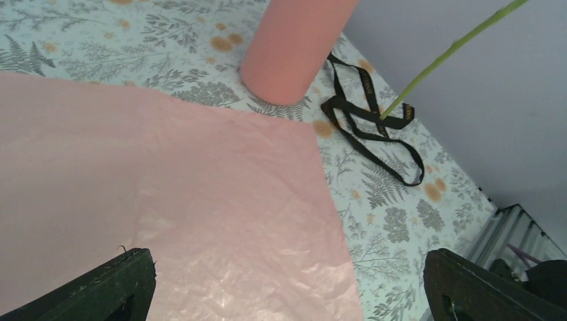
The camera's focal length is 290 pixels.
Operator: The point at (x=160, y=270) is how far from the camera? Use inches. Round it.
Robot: Its depth is about 12 inches.
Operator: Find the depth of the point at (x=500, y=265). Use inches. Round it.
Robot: The point at (x=500, y=265) sits about 20 inches away.
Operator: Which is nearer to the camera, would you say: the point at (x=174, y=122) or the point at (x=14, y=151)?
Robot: That's the point at (x=14, y=151).
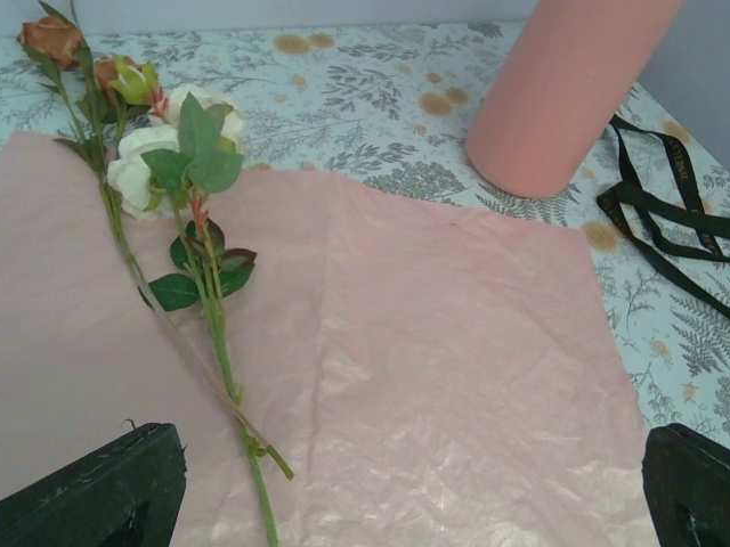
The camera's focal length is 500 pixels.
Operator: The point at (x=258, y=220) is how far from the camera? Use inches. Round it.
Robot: Its depth is about 17 inches.
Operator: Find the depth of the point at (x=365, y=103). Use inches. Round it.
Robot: The point at (x=365, y=103) sits about 22 inches away.
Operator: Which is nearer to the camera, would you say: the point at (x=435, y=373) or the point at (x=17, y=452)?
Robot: That's the point at (x=17, y=452).
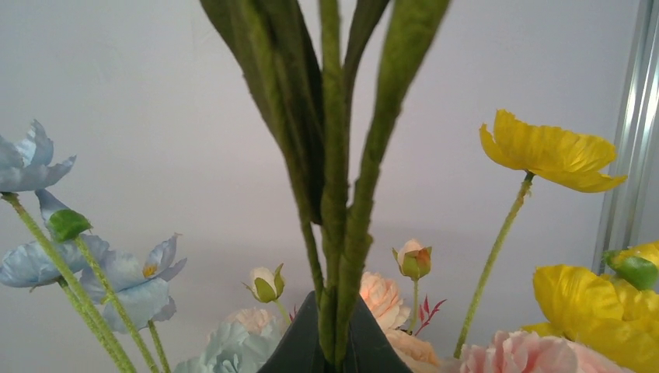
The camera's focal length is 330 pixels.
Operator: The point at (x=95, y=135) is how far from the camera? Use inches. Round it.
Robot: Its depth is about 17 inches.
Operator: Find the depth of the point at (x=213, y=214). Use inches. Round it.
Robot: The point at (x=213, y=214) sits about 18 inches away.
